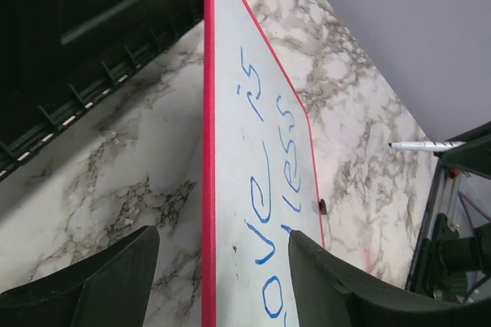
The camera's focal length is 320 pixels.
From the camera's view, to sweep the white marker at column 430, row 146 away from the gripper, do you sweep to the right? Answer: yes
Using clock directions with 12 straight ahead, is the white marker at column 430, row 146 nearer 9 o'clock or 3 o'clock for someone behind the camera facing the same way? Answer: 3 o'clock
